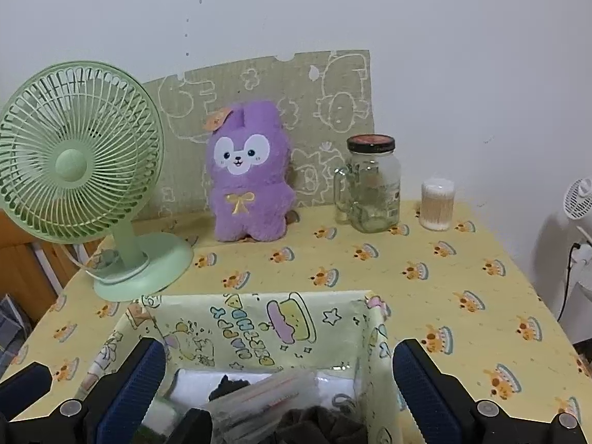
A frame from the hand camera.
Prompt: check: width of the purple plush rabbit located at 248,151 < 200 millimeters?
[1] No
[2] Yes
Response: [2]

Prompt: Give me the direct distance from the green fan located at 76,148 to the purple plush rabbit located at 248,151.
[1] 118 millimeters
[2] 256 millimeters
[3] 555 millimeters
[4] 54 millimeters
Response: [2]

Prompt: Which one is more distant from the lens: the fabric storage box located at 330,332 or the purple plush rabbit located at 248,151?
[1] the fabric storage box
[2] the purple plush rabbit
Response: [2]

